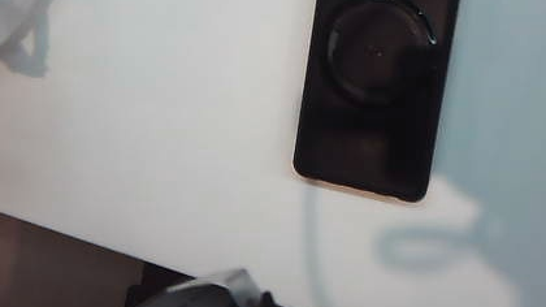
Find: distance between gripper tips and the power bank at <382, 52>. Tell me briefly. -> The gap between the jaw tips and the power bank at <382, 52> is about 208 mm.
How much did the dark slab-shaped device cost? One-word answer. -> Unknown
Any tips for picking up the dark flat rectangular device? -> Grip it gently by its long side edges and avoid pressing on the glossy face.
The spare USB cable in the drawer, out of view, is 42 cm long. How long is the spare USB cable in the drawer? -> 42 cm long
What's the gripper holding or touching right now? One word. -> Nothing
